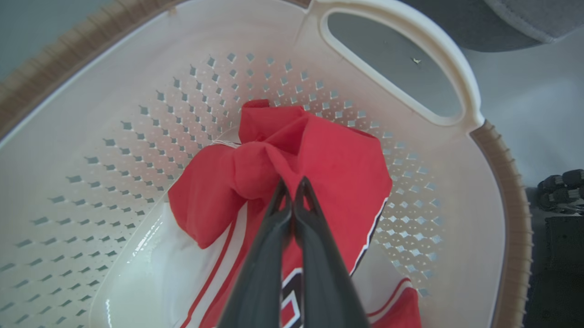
Find the basket. Give the pixel, then the depth in millimetres.
(114, 114), 119 mm
what is distance of the spot at (485, 217) to the camera
Close to 129 mm.
